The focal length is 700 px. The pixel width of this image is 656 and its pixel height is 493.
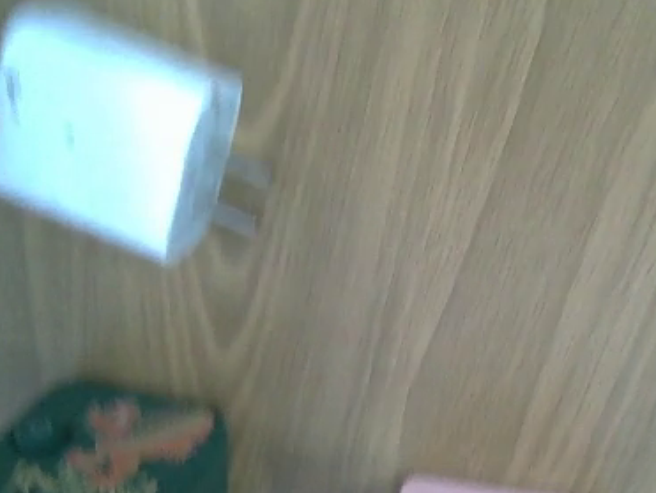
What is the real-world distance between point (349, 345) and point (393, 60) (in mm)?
76

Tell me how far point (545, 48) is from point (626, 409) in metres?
0.095

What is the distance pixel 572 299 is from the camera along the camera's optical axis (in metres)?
0.167

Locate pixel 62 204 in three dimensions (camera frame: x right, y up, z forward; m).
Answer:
(-0.058, 0.009, 0.162)

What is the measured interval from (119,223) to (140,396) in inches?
2.80

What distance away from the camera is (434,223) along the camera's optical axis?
0.555 ft

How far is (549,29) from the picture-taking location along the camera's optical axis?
0.476ft

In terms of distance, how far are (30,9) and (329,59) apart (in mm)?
72

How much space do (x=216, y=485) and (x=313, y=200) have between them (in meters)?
0.090

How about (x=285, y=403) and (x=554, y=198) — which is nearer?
(x=554, y=198)

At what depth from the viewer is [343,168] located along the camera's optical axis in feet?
0.558

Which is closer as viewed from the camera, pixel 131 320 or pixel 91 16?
pixel 91 16

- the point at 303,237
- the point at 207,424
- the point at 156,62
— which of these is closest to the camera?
the point at 156,62

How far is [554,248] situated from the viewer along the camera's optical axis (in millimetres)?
163

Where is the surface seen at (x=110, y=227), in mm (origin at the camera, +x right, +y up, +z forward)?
(-48, 4, 162)

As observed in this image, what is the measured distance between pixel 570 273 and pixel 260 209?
79 mm

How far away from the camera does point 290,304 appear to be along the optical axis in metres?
0.189

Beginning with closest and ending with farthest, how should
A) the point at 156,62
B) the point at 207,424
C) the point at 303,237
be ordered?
the point at 156,62 < the point at 303,237 < the point at 207,424

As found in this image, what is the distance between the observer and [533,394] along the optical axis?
0.590ft

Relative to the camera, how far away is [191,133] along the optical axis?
0.490 ft

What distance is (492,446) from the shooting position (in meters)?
0.190

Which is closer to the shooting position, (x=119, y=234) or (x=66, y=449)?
(x=119, y=234)

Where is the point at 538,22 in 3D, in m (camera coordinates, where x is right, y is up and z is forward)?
(0.044, 0.047, 0.145)
